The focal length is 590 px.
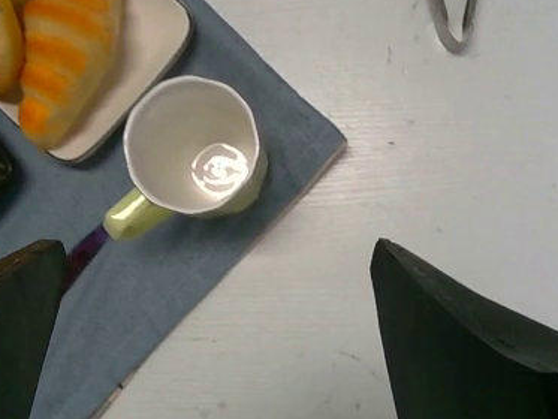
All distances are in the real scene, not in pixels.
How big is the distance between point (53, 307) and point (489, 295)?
0.36 meters

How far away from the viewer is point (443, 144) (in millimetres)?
446

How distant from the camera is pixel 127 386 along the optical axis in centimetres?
44.9

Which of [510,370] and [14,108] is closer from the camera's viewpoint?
[510,370]

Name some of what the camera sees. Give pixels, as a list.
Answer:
- bent metal wire [454, 39]

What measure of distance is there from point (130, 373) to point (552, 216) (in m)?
0.34

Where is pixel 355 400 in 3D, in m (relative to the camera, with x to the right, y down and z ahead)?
(0.055, 0.139, 0.437)

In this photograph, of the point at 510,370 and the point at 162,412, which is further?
the point at 162,412

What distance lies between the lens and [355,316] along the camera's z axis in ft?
1.45

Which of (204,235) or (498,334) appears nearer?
(498,334)

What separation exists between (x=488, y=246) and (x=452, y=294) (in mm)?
351

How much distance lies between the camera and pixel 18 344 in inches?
4.72

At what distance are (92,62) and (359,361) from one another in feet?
0.96

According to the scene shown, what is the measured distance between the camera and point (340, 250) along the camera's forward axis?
0.45m

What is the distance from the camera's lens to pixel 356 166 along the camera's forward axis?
1.474ft

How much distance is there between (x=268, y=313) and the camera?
17.57 inches

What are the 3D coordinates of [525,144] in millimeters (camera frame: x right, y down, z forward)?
(182, -48, 442)

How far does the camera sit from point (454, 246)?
0.44 m
